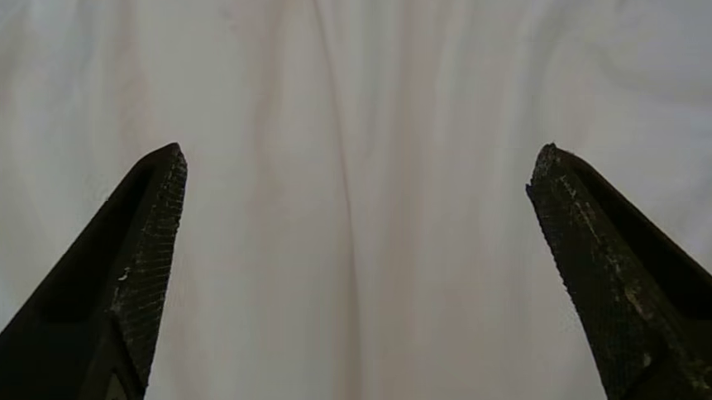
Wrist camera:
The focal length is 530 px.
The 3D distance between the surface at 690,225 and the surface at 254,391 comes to 24.7 centimetres.
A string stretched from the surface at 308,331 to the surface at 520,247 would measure 11.6 centimetres.
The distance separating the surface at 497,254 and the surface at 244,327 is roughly 13.1 centimetres.
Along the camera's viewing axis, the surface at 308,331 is 27.0 centimetres out.
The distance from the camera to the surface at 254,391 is 26.4 centimetres.
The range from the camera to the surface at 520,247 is 27.9 centimetres.
